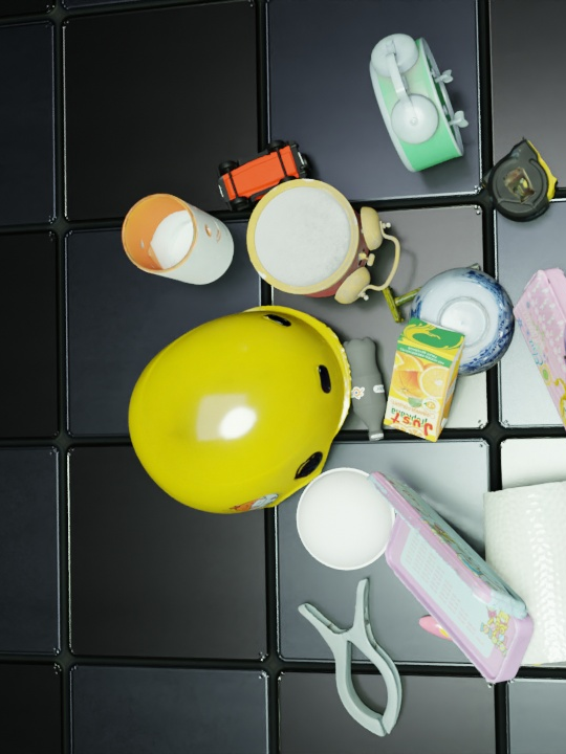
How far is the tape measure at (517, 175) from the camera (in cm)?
99.7
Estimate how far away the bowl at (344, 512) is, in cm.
102.4
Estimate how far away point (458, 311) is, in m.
0.968
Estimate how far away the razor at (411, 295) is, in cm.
102.2
